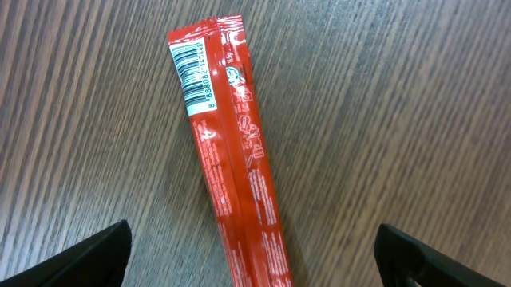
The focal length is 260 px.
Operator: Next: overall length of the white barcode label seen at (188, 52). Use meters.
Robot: 0.031 meters
